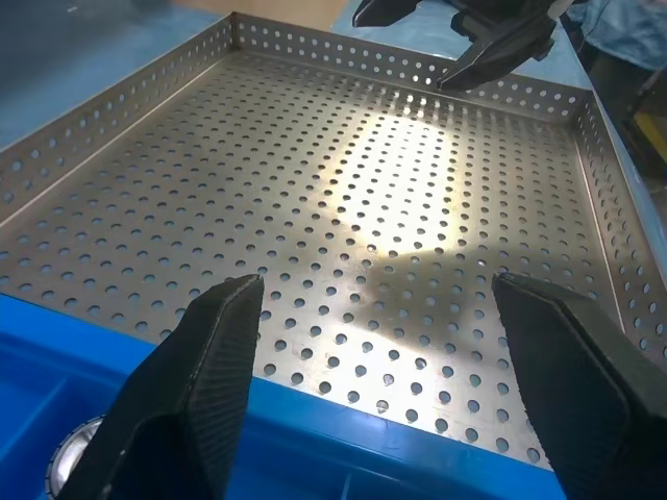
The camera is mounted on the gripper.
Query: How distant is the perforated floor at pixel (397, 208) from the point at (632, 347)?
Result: They're about 24.5 cm apart.
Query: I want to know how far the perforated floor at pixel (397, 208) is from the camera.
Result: Close to 30.6 cm.
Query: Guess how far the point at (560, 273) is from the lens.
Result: 27.3 cm, roughly.
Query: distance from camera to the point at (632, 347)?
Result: I'd say 6.6 cm.
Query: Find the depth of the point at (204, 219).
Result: Roughly 27.7 cm.
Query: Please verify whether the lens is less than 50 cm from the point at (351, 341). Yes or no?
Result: yes
